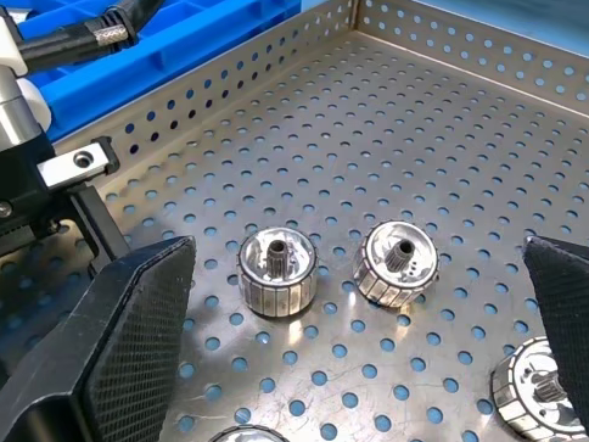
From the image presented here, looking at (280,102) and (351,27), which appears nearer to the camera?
(280,102)

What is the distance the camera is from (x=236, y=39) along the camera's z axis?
318 mm

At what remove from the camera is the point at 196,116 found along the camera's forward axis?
30.4 cm

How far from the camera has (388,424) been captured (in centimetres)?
19.1

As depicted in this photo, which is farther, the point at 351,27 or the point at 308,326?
the point at 351,27

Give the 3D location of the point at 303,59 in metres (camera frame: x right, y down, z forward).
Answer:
(0.007, -0.128, 0.372)

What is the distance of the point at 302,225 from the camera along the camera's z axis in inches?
10.14

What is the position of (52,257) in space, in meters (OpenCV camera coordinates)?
(-0.119, 0.018, 0.237)

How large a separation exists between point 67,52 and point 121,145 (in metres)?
0.15

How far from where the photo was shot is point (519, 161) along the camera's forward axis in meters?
0.30

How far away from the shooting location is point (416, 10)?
0.37 metres

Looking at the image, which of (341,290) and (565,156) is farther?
(565,156)

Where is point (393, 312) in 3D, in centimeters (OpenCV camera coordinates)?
(4.6, 4.3, 22.5)

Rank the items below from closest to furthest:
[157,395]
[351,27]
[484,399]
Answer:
[157,395]
[484,399]
[351,27]

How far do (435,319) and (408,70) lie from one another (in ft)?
0.72

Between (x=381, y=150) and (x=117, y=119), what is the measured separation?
0.16 meters

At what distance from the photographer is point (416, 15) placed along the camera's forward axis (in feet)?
1.23

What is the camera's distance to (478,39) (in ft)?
1.16

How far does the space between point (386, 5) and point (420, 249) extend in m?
0.26

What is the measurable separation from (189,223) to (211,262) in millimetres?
29

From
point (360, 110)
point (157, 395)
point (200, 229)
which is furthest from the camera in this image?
point (360, 110)

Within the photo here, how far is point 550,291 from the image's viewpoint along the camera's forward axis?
0.304 feet

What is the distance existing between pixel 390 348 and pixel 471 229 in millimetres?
87
